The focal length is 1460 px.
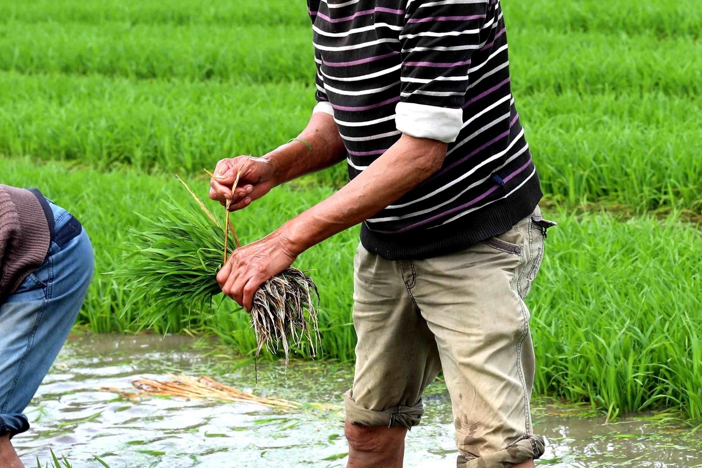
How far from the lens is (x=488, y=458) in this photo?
2886mm

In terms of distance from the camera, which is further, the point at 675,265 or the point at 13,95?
the point at 13,95

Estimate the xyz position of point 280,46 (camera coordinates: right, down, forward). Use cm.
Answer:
(-49, -129, 1007)

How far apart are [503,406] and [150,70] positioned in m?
7.69

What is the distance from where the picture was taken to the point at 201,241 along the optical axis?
15.3 feet

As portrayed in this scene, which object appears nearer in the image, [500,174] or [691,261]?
[500,174]

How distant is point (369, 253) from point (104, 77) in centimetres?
716

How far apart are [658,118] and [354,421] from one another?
4.35m

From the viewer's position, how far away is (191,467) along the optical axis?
12.9ft

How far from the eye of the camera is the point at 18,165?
24.9ft

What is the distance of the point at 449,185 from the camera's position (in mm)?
2911

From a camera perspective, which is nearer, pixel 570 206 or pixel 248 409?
pixel 248 409

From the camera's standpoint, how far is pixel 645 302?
4445 millimetres

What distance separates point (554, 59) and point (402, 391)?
229 inches

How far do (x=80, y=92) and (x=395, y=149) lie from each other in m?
6.86

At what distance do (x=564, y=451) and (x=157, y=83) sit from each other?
6170 mm

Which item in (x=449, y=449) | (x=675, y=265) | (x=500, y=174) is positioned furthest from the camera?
(x=675, y=265)

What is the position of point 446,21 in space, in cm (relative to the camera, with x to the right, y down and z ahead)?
(18, -41, 278)

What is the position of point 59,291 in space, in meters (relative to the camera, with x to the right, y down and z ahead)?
(-0.67, 0.13, 3.40)

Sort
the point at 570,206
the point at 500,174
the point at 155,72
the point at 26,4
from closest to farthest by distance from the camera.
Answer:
the point at 500,174, the point at 570,206, the point at 155,72, the point at 26,4

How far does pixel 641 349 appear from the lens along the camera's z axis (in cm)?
422

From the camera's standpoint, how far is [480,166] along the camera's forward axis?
9.60ft

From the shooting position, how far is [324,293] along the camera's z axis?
4983 millimetres
